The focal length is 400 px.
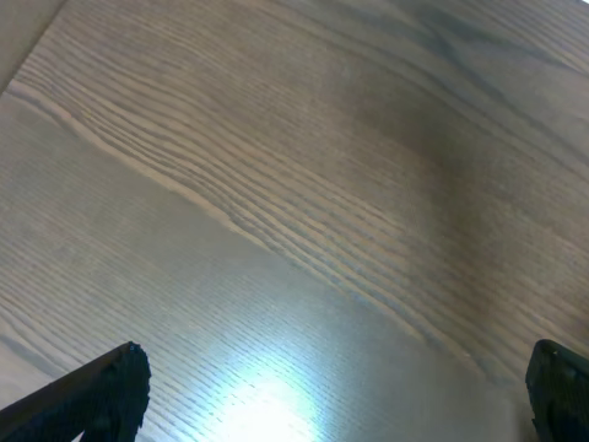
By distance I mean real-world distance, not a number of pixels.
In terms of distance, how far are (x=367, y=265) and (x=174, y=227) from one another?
17.7 cm

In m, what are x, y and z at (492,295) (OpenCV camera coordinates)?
(0.174, 0.065, 0.335)

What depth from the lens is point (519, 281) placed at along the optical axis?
33.4 centimetres

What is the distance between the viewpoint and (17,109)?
0.399 metres

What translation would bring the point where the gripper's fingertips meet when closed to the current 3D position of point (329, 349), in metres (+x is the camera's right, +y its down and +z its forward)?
(0.023, 0.078, 0.250)

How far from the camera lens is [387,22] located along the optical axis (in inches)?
14.60

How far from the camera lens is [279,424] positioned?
343 millimetres

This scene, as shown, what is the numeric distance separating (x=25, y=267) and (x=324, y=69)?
1.079 feet

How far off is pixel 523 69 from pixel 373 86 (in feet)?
0.463

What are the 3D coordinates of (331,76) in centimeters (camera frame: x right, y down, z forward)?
(3.6, -13.5, 37.1)

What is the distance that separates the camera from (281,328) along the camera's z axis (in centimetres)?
35.1

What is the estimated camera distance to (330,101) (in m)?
0.368

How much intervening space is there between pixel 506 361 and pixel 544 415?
0.285 meters

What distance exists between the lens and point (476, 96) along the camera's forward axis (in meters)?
0.355

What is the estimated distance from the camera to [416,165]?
35.4 cm

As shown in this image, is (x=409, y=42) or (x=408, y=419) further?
(x=409, y=42)

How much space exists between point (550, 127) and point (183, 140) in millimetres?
338

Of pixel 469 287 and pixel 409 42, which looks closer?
pixel 469 287

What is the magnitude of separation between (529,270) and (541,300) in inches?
1.08

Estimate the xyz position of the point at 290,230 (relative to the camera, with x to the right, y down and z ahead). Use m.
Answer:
(-0.003, 0.008, 0.359)

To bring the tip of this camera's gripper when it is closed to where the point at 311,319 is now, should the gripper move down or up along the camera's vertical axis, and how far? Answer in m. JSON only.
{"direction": "down", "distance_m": 0.052}

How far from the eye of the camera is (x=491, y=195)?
1.128 feet

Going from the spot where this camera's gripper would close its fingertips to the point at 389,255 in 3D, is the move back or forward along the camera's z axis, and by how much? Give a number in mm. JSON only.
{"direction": "forward", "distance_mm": 253}

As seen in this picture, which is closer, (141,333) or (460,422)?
(460,422)

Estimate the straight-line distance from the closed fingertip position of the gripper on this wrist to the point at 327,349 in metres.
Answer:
0.263
